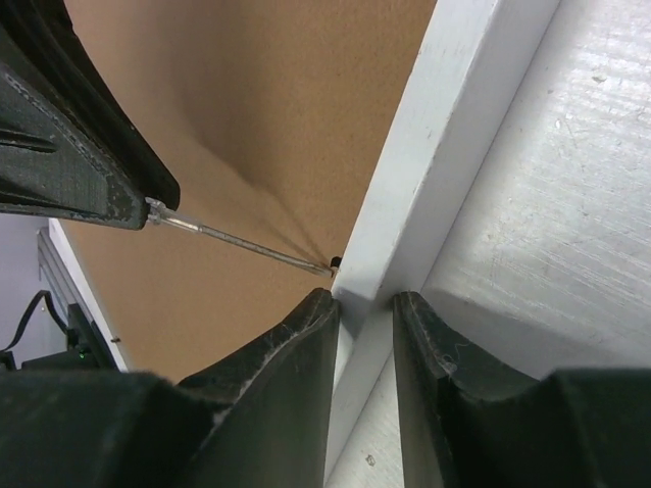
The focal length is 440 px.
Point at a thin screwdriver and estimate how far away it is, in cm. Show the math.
Pixel: (161, 214)
Endpoints: (150, 209), (320, 276)
Apparent span = sqrt((320 - 150)^2 + (276 - 209)^2) = 183 px
Real span: about 6.7 cm
Distance from the camera = focal length * real span / apparent span = 440 * 6.7 / 183 = 16.1 cm
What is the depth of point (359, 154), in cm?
14.7
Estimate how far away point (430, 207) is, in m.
0.130
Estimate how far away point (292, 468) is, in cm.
7.1
